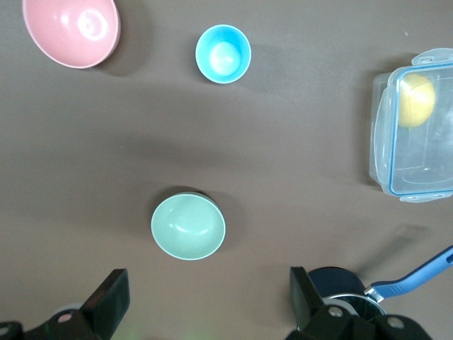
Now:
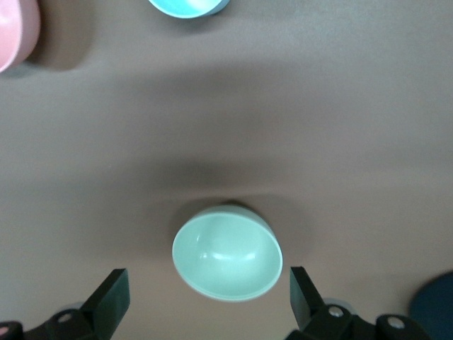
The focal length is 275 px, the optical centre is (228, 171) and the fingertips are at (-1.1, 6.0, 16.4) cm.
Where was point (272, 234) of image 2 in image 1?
[222, 217]
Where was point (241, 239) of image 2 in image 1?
[199, 219]
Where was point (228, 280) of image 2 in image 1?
[183, 246]
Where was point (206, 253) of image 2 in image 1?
[172, 223]
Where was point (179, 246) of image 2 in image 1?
[157, 213]
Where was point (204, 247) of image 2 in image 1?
[172, 219]
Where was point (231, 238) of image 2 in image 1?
[192, 216]
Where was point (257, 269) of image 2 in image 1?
[204, 242]
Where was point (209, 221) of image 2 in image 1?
[183, 199]
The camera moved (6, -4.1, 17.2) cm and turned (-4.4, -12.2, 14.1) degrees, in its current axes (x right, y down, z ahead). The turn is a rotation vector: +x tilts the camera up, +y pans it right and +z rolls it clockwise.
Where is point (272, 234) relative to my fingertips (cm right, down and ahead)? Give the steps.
In image 1: (222, 217)
Lens distortion: small
Without the rotation = (222, 217) rotated by (4.4, 12.2, -14.1) degrees = (289, 189)
Parallax in y = 189 - 234 = -45 px
Pixels from centre = 189 - 171 = 18 px
Depth = (focal length · move down - pixels from centre · move ahead) / parallax = (275 · (-4.1) - 18 · 17.2) / (-45) = (-1127.5 - 309.6) / (-45) = -1437.1 / (-45) = 31.9 cm
Right of the camera = (x - centre x) · depth / focal length = (272 - 228) · 31.9 / 275 = 5.1 cm
Down from the camera = (y - centre y) · depth / focal length = (234 - 171) · 31.9 / 275 = 7.3 cm
From the fingertips = (right, down, depth) - fingertips = (5.1, 7.3, 31.9) - (-1.1, 6.0, 16.4) = (6.2, 1.3, 15.5) cm
If I closed now, would that point be between the fingertips? no
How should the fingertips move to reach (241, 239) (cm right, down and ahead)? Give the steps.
In image 1: (199, 219)
Lens distortion: small
Without the rotation = (199, 219) rotated by (4.4, 12.2, -14.1) degrees = (267, 196)
Parallax in y = 196 - 239 = -43 px
Pixels from centre = 196 - 171 = 25 px
Depth = (focal length · move down - pixels from centre · move ahead) / parallax = (275 · (-4.1) - 25 · 17.2) / (-43) = (-1127.5 - 430) / (-43) = -1557.5 / (-43) = 36.2 cm
Right of the camera = (x - centre x) · depth / focal length = (241 - 228) · 36.2 / 275 = 1.7 cm
Down from the camera = (y - centre y) · depth / focal length = (239 - 171) · 36.2 / 275 = 9.0 cm
From the fingertips = (right, down, depth) - fingertips = (1.7, 9.0, 36.2) - (-1.1, 6.0, 16.4) = (2.8, 3.0, 19.8) cm
If I closed now, would that point be between the fingertips? no
